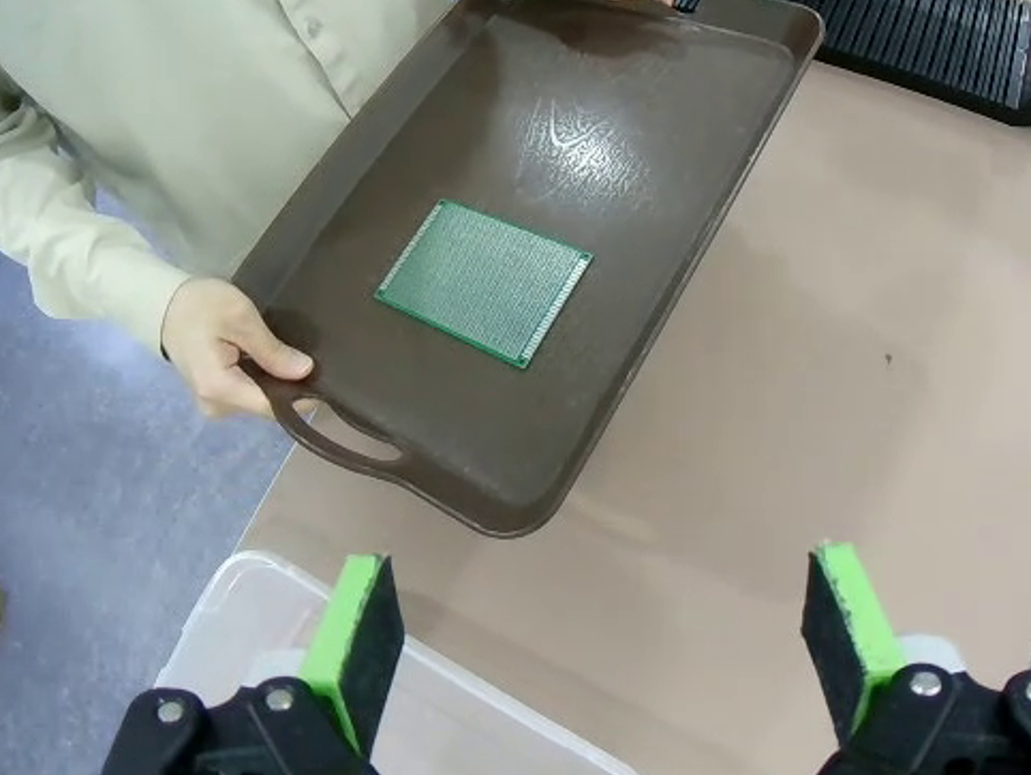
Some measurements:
* **the flat PCB near column 484, row 279 distance from the tub near column 471, row 748 (metres):** 0.328
* **gripper opening for the flat PCB (metres):** 0.083
* **the flat PCB depth from viewpoint (metres):** 0.488
* **less depth (the rack vs the tray):** tray
